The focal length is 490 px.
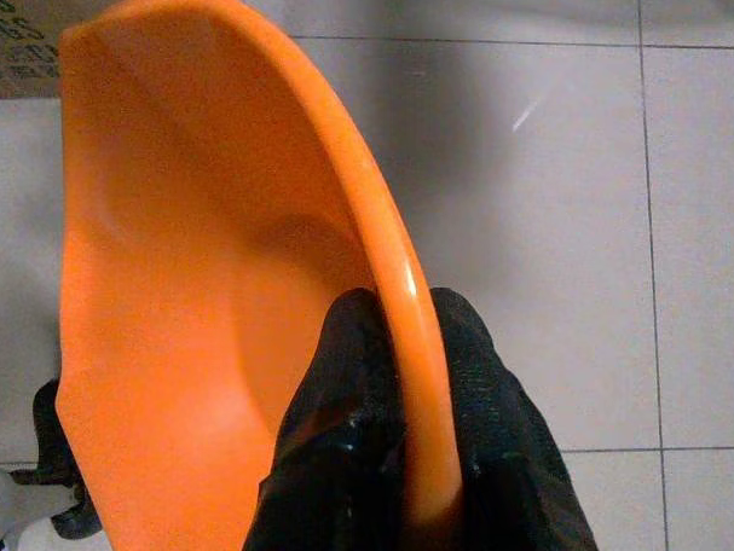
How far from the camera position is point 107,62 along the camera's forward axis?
129mm

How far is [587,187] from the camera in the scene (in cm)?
66.5

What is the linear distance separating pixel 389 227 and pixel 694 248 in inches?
29.07

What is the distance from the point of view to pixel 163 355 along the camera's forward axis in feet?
0.629

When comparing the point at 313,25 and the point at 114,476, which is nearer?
the point at 114,476

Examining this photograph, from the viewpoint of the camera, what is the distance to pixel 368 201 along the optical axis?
6.6 cm

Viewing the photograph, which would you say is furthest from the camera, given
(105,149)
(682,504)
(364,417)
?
(682,504)

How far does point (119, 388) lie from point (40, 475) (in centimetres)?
47.5

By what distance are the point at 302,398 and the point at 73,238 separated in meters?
0.154

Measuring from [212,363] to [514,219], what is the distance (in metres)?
0.549

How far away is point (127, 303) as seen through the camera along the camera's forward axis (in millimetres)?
189

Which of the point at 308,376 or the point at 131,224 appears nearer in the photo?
the point at 308,376

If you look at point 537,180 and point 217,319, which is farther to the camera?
point 537,180

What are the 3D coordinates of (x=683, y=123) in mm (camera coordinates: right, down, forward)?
(439, -210, 675)

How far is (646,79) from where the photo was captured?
26.66 inches

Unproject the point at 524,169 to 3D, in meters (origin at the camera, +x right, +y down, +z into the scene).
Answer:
(0.214, -0.144, 0.665)

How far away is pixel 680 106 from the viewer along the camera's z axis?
676mm

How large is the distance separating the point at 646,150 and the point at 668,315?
0.746 feet

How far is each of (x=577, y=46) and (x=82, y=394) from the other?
2.390ft

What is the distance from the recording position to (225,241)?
172 millimetres

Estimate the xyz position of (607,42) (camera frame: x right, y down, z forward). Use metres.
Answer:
(0.336, -0.325, 0.677)

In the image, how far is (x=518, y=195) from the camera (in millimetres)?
663

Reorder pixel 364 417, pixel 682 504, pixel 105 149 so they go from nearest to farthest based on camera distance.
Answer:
pixel 364 417 → pixel 105 149 → pixel 682 504
